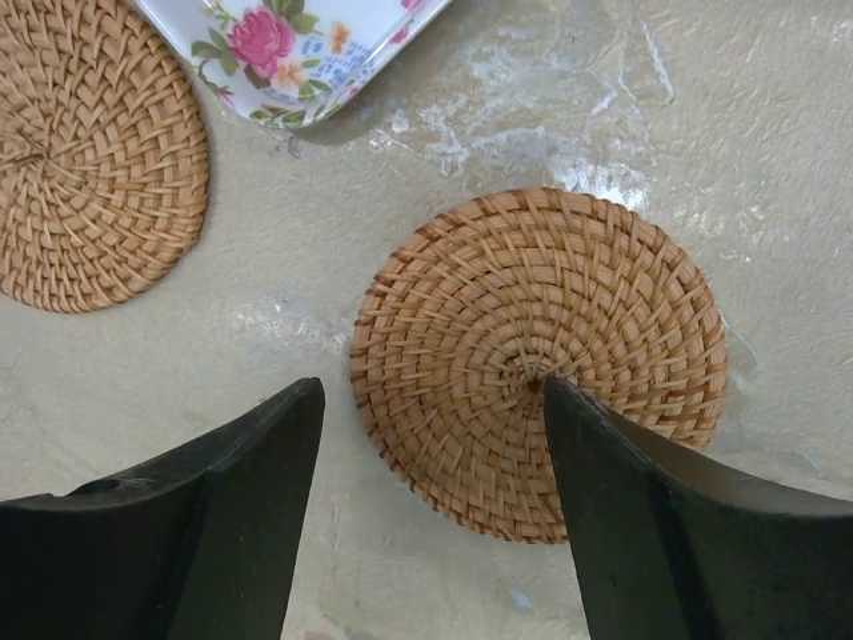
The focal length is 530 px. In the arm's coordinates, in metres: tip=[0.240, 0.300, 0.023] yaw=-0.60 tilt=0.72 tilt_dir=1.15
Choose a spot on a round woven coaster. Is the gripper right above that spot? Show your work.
Round woven coaster: pixel (523, 287)
Where the gripper would land: (435, 386)
Gap right in the picture ≈ 0.024 m
Gap up in the picture ≈ 0.030 m
Picture right, in the arm's axes = (cos(yaw), sin(yaw)) = (cos(-0.60), sin(-0.60)) = (0.825, -0.565)
Picture up, in the arm's axes = (-sin(yaw), cos(yaw)) = (0.565, 0.825)
Move = gap right · picture right + gap up · picture up = 0.024 · (0.825, -0.565) + 0.030 · (0.565, 0.825) = (0.037, 0.011) m
New position = tip + move = (0.240, 0.300) + (0.037, 0.011) = (0.277, 0.311) m
Length of the move = √(0.037² + 0.011²) = 0.039 m
Lined up (within 0.02 m)? 0.039 ≥ 0.02, so no
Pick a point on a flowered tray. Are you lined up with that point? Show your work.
Flowered tray: pixel (285, 63)
Where the gripper would land: (435, 386)
Gap right in the picture ≈ -0.041 m
Gap up in the picture ≈ 0.090 m
Picture right, in the arm's axes = (cos(yaw), sin(yaw)) = (cos(-0.60), sin(-0.60)) = (0.825, -0.565)
Picture up, in the arm's axes = (-sin(yaw), cos(yaw)) = (0.565, 0.825)
Move = gap right · picture right + gap up · picture up = -0.041 · (0.825, -0.565) + 0.090 · (0.565, 0.825) = (0.017, 0.097) m
New position = tip + move = (0.240, 0.300) + (0.017, 0.097) = (0.257, 0.397) m
Length of the move = √(0.017² + 0.097²) = 0.098 m
Lined up (within 0.02 m)? 0.098 ≥ 0.02, so no
